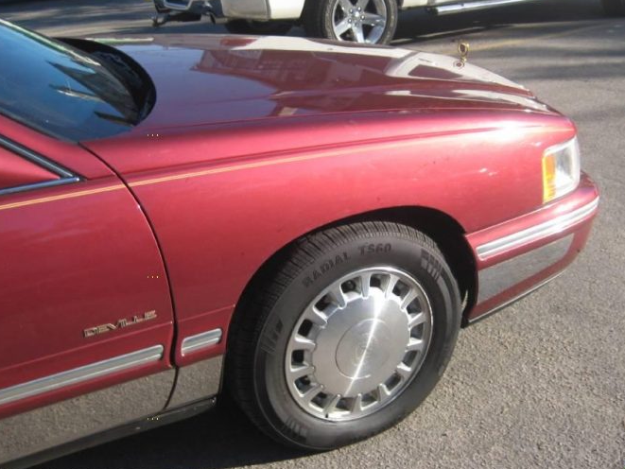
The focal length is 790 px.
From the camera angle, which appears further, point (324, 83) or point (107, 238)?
point (324, 83)

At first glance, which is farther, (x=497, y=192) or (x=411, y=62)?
(x=411, y=62)

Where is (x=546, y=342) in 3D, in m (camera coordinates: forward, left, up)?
(3.09, -0.92, -0.42)

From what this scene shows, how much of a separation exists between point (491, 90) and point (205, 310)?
1.42 meters

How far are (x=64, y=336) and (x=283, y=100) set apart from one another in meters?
0.94

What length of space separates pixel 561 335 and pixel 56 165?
209 cm

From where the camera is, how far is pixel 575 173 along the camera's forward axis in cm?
284

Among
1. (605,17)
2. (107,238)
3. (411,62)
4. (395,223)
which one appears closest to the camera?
(107,238)

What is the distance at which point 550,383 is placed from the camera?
9.36 feet

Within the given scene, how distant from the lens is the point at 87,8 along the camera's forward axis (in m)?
12.4

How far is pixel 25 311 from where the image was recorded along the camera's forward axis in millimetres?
1849

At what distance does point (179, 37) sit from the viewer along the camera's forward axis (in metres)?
3.35

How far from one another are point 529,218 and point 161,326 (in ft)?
4.24

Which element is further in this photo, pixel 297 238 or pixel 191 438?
pixel 191 438

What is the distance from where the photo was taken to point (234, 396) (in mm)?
2369

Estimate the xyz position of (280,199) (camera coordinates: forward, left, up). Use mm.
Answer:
(2118, 85, 94)

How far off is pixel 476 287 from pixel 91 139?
1.32m

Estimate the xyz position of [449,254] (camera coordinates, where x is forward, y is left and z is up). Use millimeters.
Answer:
(2605, -452, -67)

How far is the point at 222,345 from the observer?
221cm

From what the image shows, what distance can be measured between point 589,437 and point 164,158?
164 cm

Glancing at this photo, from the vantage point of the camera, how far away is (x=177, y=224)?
200 centimetres

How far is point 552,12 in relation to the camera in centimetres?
952

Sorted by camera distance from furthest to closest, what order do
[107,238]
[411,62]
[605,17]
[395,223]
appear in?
[605,17] → [411,62] → [395,223] → [107,238]
